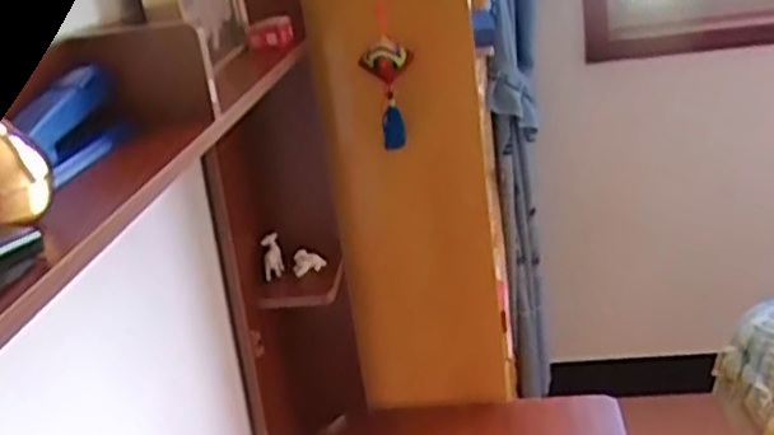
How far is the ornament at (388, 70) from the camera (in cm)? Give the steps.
Edges: (393, 40), (384, 147)
True size: about 12.5 cm
Size in the image = sqrt((393 - 384)^2 + (147 - 40)^2) = 107 px
Focal length: about 820 px
Depth = focal length * true size / size in the image = 820 * 12.5 / 107 = 95.8 cm
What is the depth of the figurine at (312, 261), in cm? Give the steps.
Edges: (293, 263), (327, 263)
True size: about 4.3 cm
Size in the image = 327 - 293 = 34 px
Depth = focal length * true size / size in the image = 820 * 4.3 / 34 = 103.7 cm
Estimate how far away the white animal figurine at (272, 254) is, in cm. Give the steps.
Edges: (267, 234), (276, 278)
True size: about 5.5 cm
Size in the image = sqrt((276 - 267)^2 + (278 - 234)^2) = 45 px
Depth = focal length * true size / size in the image = 820 * 5.5 / 45 = 100.2 cm
